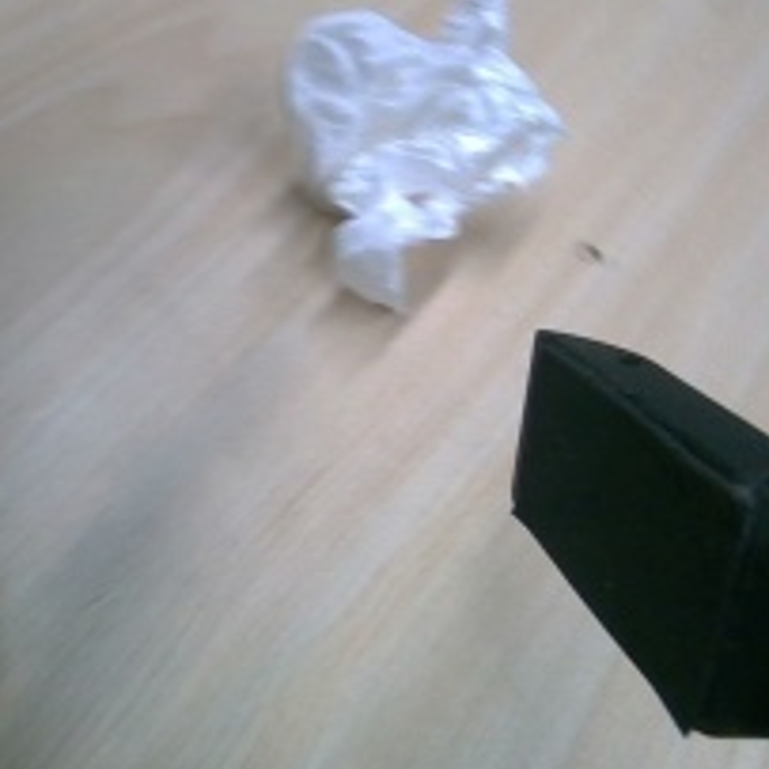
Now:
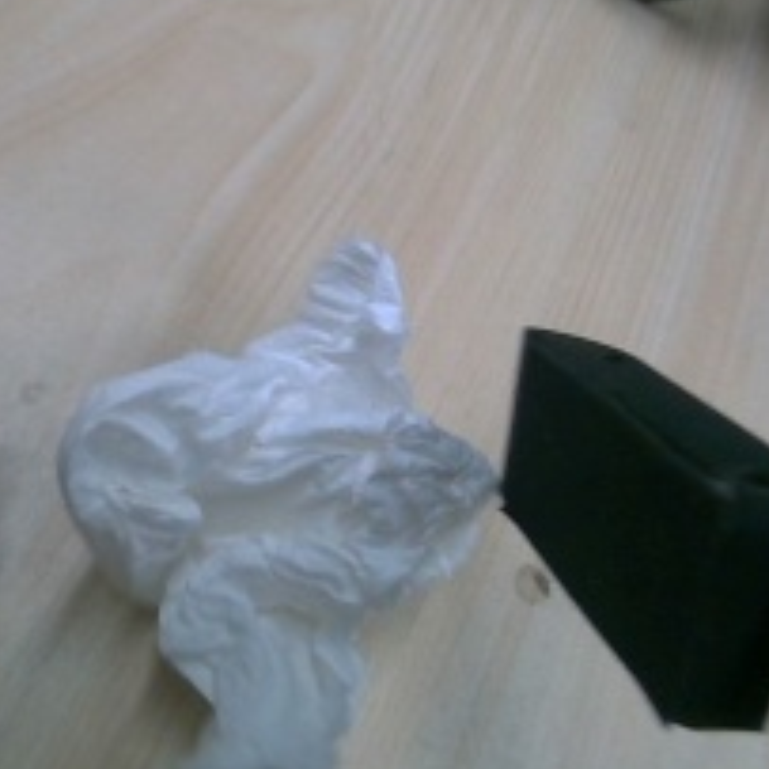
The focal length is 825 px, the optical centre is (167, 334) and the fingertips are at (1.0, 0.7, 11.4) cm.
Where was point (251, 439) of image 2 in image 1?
[395, 75]
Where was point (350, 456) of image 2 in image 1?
[459, 89]
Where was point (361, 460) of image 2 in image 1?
[466, 93]
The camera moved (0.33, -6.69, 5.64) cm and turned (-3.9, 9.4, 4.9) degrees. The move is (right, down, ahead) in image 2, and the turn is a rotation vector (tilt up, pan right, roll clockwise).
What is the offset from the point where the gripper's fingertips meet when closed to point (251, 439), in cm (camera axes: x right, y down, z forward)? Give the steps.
Same point in image 1: (395, 75)
Lens distortion: small
With the camera's turn undone = (395, 75) rotated by (3.9, -9.4, -4.9) degrees = (233, 8)
Shift in y = 8 - 439 = -431 px
Pixels from centre = 8 - 334 = -326 px
Depth = (focal length * move down - pixels from centre * move ahead) / shift = (825 * (-6.69) - (-326) * 5.64) / (-431) = (-5519.25 - (-1838.64)) / (-431) = -3680.61 / (-431) = 8.5 cm
Right of the camera = (x - centre x) * depth / focal length = (251 - 167) * 8.5 / 825 = 0.9 cm
Down from the camera = (y - centre y) * depth / focal length = (439 - 334) * 8.5 / 825 = 1.1 cm
From the fingertips = (right, down, depth) - fingertips = (0.9, 1.1, 8.5) - (1.0, 0.7, 11.4) = (-0.1, 0.4, -2.9) cm
Between the fingers? maybe
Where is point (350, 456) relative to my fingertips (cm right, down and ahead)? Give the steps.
Same point in image 1: (459, 89)
Lens distortion: small
With the camera's turn undone = (459, 89) rotated by (3.9, -9.4, -4.9) degrees = (295, 20)
Shift in y = 20 - 456 = -436 px
Pixels from centre = 20 - 334 = -314 px
Depth = (focal length * move down - pixels from centre * move ahead) / shift = (825 * (-6.69) - (-314) * 5.64) / (-436) = (-5519.25 - (-1770.96)) / (-436) = -3748.29 / (-436) = 8.6 cm
Right of the camera = (x - centre x) * depth / focal length = (350 - 167) * 8.6 / 825 = 1.9 cm
Down from the camera = (y - centre y) * depth / focal length = (456 - 334) * 8.6 / 825 = 1.3 cm
From the fingertips = (right, down, depth) - fingertips = (1.9, 1.3, 8.6) - (1.0, 0.7, 11.4) = (0.9, 0.6, -2.8) cm
Between the fingers? maybe
